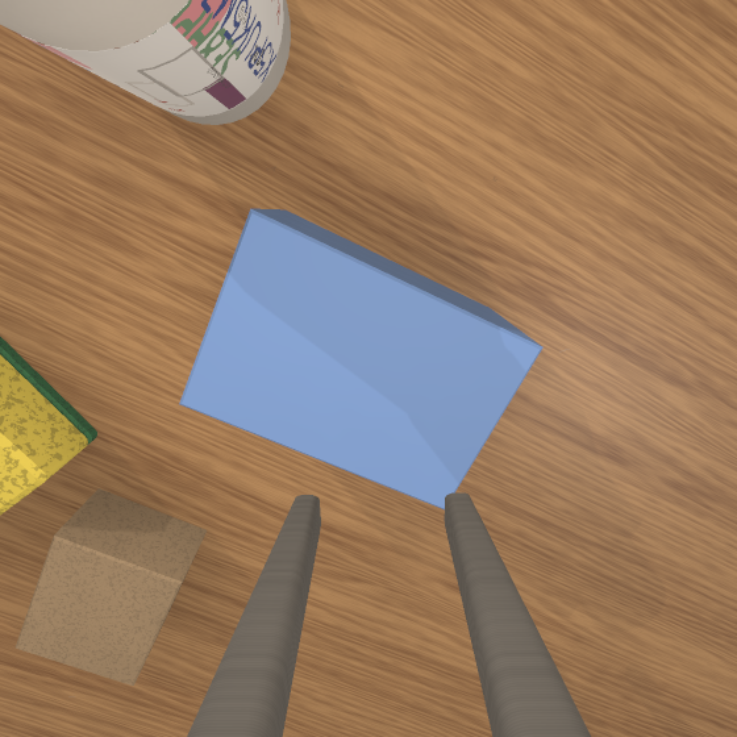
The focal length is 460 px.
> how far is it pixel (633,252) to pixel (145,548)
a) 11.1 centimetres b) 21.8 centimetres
b
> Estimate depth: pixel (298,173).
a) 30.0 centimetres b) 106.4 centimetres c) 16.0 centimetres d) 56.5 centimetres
c
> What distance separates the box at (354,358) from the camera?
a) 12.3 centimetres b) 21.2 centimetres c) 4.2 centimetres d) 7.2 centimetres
a
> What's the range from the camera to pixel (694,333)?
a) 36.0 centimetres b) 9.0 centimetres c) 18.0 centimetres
c
